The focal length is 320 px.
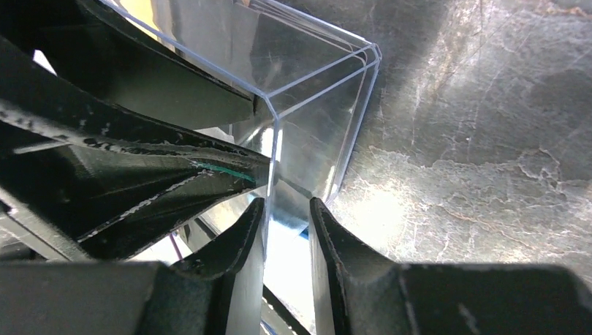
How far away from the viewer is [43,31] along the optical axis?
0.108 meters

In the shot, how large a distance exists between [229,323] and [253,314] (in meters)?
0.036

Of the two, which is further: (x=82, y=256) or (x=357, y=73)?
(x=357, y=73)

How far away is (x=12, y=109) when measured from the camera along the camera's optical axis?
0.063m

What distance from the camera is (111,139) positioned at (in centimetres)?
8.4

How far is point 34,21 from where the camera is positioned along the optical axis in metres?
0.105

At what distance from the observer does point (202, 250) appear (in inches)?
3.40

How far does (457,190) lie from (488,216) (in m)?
0.014

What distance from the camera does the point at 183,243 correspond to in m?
0.548

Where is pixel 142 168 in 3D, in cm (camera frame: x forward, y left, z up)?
(10.8, 5.3, 0.0)

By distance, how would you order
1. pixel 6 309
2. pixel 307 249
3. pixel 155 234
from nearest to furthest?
pixel 6 309, pixel 155 234, pixel 307 249

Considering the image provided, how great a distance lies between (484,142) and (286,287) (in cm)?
24.7

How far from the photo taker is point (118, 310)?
0.031 metres

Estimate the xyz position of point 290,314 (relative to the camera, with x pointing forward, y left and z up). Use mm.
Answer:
(352, 6, -165)

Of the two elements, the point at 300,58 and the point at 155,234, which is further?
the point at 300,58

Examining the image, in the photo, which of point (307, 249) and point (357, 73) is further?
point (307, 249)

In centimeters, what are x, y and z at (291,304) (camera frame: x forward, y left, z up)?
(32.0, 0.5, -14.0)

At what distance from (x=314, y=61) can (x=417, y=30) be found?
50mm

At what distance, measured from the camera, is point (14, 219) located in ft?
0.273

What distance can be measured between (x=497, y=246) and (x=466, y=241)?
1.2 cm

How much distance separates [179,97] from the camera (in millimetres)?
146

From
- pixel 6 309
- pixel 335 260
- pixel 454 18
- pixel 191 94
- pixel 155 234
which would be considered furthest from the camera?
pixel 191 94

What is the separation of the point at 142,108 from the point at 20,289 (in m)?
0.126
